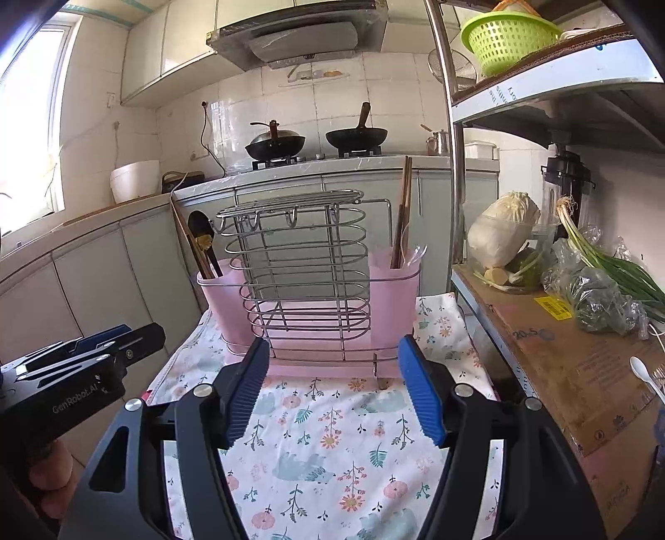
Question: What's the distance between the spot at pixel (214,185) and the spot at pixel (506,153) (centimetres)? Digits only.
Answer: 127.2

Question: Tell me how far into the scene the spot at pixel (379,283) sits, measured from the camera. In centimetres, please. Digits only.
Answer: 25.7

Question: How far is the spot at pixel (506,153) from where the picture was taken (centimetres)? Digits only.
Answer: 79.3

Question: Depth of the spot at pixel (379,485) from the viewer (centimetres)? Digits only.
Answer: 18.4

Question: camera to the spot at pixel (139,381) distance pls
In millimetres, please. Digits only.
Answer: 779

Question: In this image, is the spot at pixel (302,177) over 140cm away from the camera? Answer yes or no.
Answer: no

